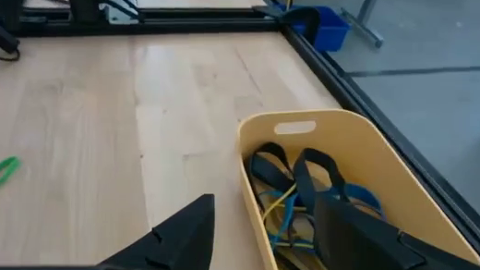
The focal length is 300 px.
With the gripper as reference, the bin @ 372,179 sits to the right.
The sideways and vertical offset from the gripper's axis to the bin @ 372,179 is 12.7 centimetres right and 7.3 centimetres down.
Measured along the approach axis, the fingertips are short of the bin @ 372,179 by 17.7 centimetres.
